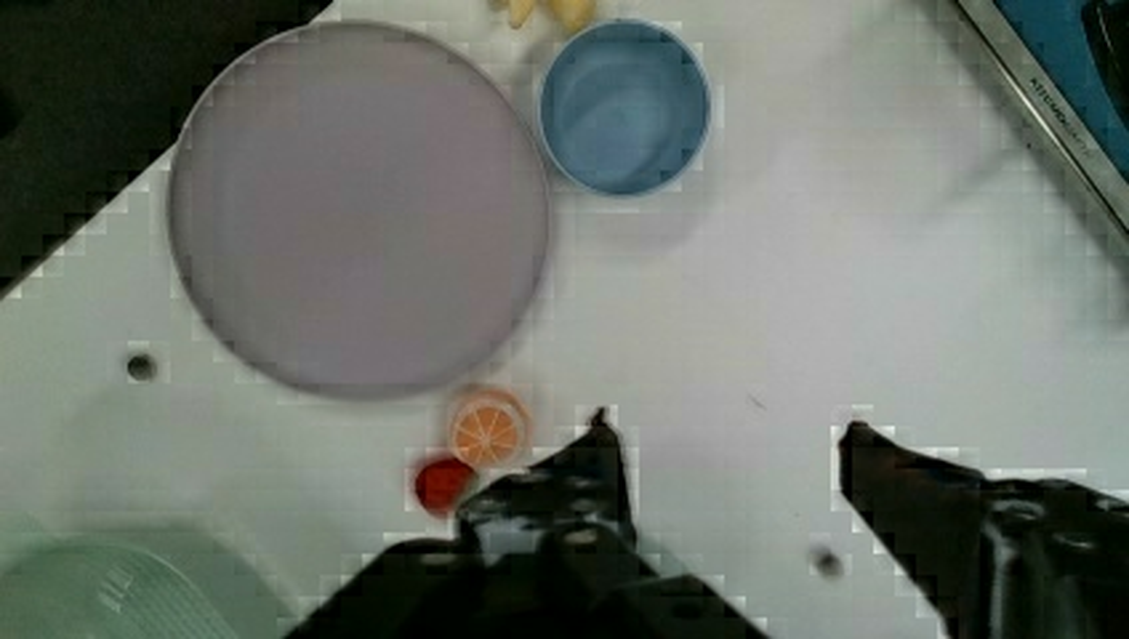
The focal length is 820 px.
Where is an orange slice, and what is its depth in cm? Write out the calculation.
Pixel: (491, 419)
Edge pixels: (451, 428), (525, 428)
Size in the image = 525 - 451 = 74 px
True size ≈ 4.7 cm
Depth = focal length · true size / size in the image = 820 · 4.7 / 74 = 52.1 cm
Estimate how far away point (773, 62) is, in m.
0.529
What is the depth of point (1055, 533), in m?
0.114
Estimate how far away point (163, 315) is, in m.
0.532
